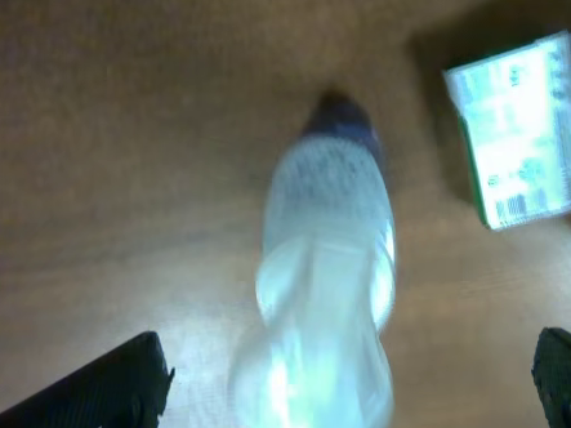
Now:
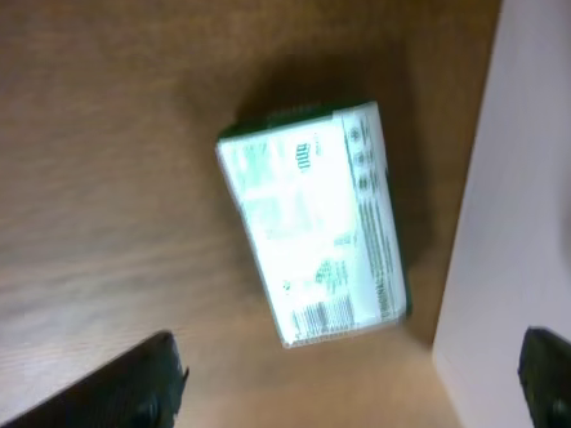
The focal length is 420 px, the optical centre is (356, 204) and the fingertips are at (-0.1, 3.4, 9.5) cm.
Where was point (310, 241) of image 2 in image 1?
[516, 143]
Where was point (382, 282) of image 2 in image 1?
out of view
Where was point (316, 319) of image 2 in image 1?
[516, 208]
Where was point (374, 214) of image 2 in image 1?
[566, 119]
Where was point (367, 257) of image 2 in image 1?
[560, 154]
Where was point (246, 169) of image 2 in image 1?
[472, 88]
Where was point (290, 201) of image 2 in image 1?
[503, 112]
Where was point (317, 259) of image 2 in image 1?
[520, 158]
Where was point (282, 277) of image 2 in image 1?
[493, 173]
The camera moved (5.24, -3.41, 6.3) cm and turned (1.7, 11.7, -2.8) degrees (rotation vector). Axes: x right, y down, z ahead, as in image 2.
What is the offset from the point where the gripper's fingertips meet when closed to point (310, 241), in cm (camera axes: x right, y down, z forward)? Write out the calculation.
In image 1: (516, 143)
Lens distortion: small
With the camera's turn undone = (516, 143) rotated by (-1.7, -11.7, 2.8) degrees = (426, 164)
Parallax in x = 426 - 310 = 116 px
Pixels from centre = 426 - 356 = 70 px
Depth = (focal length × move right - pixels from centre × move ahead) / parallax = (420 × 5.24 - 70 × 6.3) / 116 = (2200.8 - 441) / 116 = 1759.8 / 116 = 15.2 cm
Right of the camera = (x - centre x) × depth / focal length = (310 - 356) × 15.2 / 420 = -1.7 cm
Down from the camera = (y - centre y) × depth / focal length = (241 - 204) × 15.2 / 420 = 1.3 cm
Offset = (right, down, depth) - fingertips = (-1.7, 1.3, 15.2) - (-0.1, 3.4, 9.5) = (-1.6, -2.1, 5.7) cm
Between the fingers? no
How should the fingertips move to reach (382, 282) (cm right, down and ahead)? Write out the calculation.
In image 1: out of view, so can't triangulate
Depth by eye ≈ 16.2 cm
Right of the camera = (x - centre x) × depth / focal length = (382 - 356) × 16.2 / 420 = 1.0 cm
Down from the camera = (y - centre y) × depth / focal length = (282 - 204) × 16.2 / 420 = 3.0 cm
Offset = (right, down, depth) - fingertips = (1.0, 3.0, 16.2) - (-0.1, 3.4, 9.5) = (1.1, -0.4, 6.7) cm
Between the fingers? no
